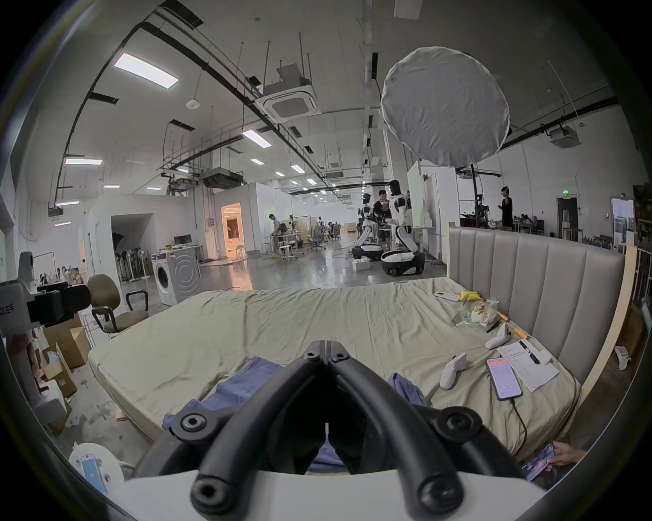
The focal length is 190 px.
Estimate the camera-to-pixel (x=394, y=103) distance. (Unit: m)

roughly 0.92 m

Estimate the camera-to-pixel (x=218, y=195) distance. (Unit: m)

roughly 7.06 m

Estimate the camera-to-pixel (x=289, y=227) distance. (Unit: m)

roughly 6.95 m

